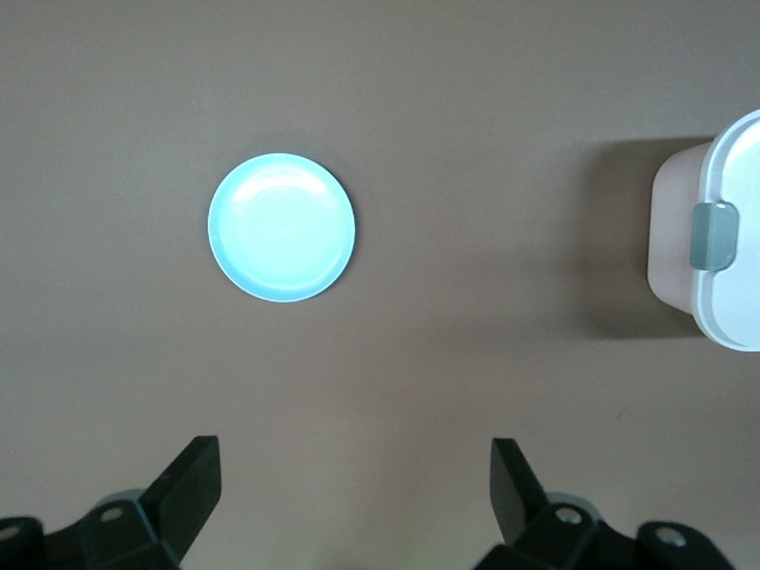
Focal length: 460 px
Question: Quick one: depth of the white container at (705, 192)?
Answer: 43.8 centimeters

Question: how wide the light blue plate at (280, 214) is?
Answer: 18.4 centimeters

